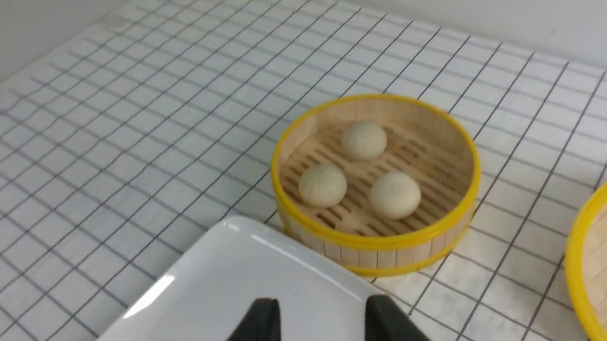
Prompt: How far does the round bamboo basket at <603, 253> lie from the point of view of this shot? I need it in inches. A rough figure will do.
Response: 17 inches.

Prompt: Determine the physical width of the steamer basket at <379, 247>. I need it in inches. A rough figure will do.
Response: 8 inches.

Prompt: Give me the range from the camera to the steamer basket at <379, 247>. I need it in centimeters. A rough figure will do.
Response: 47 centimeters.

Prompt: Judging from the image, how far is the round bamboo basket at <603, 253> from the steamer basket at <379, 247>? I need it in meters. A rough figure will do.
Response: 0.19 meters.

